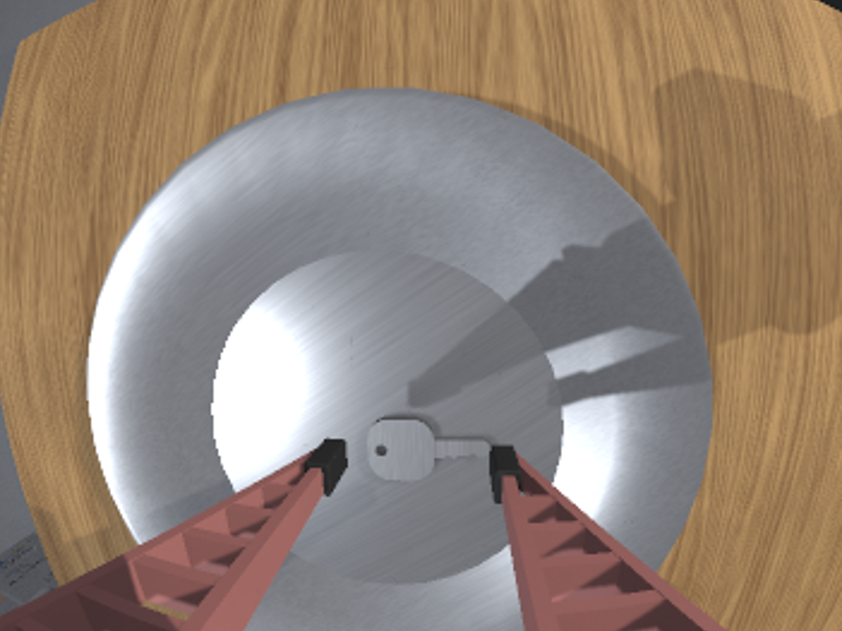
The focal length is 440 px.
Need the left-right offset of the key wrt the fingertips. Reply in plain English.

The side-to-side move that centers the gripper on the key is 0.4 cm to the left.

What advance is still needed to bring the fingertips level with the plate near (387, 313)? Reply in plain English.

The fingertips would draw level with the plate after a forward move of 3.0 cm.

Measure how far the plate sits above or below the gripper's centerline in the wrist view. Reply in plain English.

Measured in the wrist cam image, the plate's vertical distance from the end effector's aim line is 3.5 cm up.

